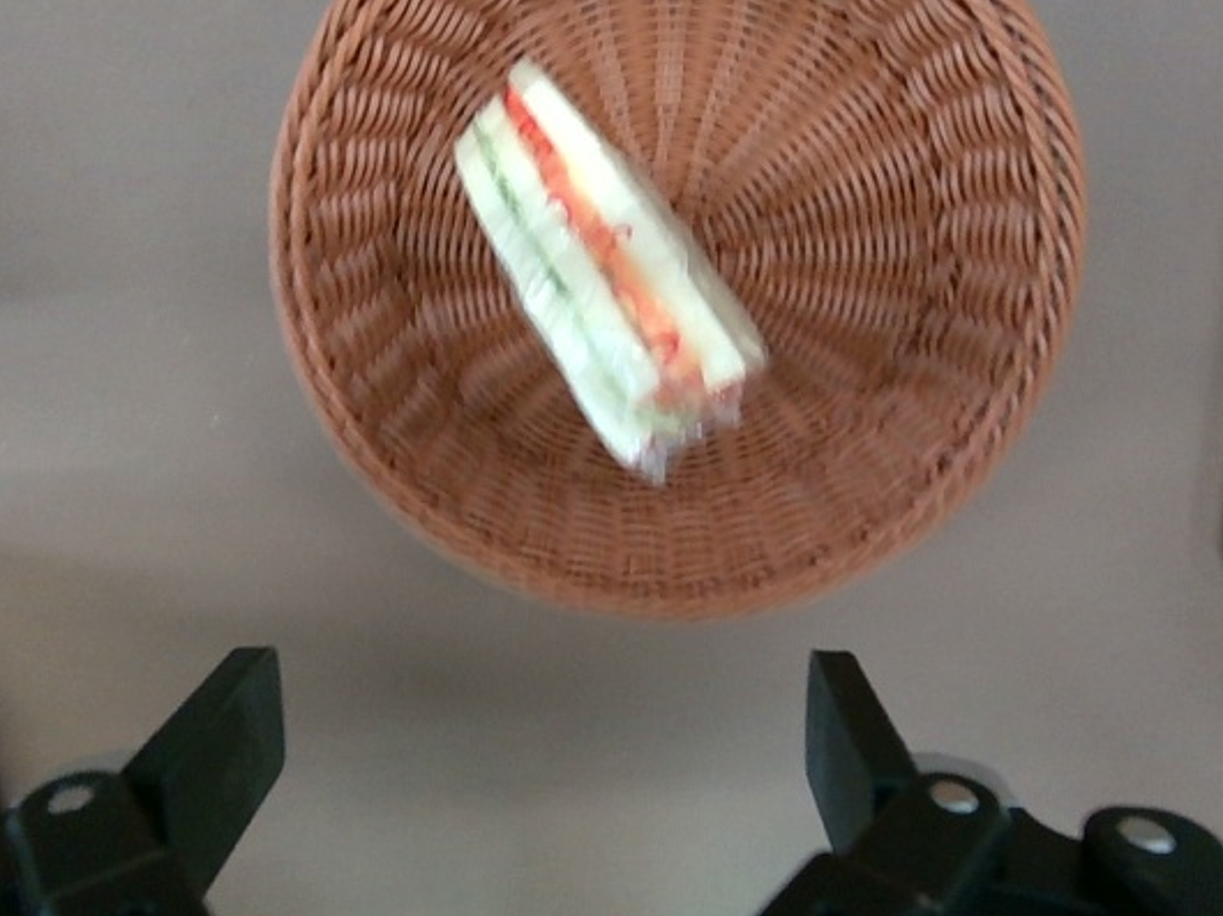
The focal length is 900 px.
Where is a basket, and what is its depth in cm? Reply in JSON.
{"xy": [774, 19], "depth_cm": 33.2}
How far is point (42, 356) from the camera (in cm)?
40.0
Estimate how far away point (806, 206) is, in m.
0.354
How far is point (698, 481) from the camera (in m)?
0.402
